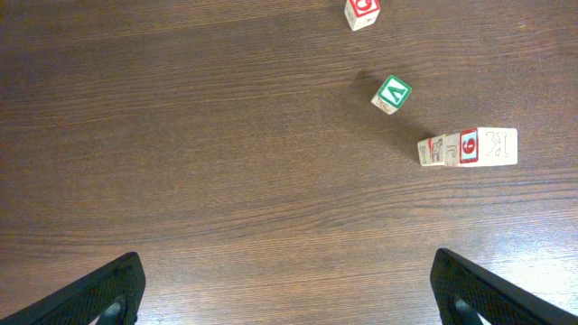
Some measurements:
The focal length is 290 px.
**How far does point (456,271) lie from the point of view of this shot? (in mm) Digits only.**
82

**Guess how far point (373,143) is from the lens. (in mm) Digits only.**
358

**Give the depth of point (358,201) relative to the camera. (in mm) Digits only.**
356

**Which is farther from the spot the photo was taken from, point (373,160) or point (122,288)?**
point (373,160)

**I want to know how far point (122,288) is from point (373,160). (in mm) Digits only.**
315

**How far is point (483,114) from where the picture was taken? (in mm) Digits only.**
354

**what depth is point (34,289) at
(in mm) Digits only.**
370

